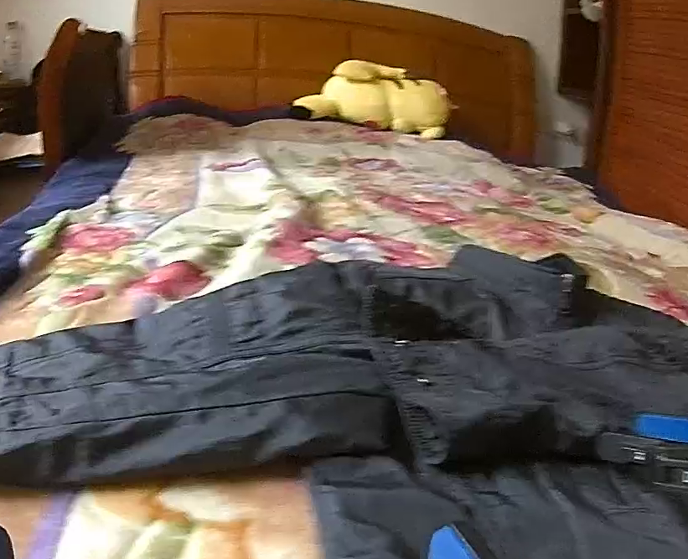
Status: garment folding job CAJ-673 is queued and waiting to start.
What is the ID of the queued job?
CAJ-673
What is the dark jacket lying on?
The dark jacket is lying on a bed with a floral cover.
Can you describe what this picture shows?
It shows a dark jacket spread out on a bed with a floral cover, with a yellow plush toy near the wooden headboard.
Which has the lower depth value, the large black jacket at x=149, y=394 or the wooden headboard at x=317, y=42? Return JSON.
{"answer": "large black jacket"}
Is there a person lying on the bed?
No, nobody is lying on the bed.
